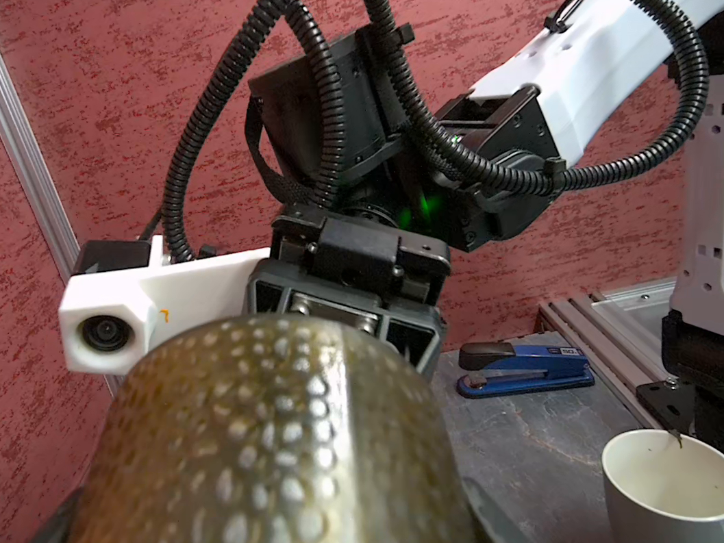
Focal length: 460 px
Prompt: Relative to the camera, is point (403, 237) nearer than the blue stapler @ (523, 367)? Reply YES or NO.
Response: YES

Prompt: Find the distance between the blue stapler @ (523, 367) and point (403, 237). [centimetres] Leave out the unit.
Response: 52.2

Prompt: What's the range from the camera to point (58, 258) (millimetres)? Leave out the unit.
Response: 680

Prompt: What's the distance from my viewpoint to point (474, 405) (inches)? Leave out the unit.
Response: 25.4

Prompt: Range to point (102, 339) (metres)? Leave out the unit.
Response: 0.165

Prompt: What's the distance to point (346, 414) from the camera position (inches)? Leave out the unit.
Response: 2.9

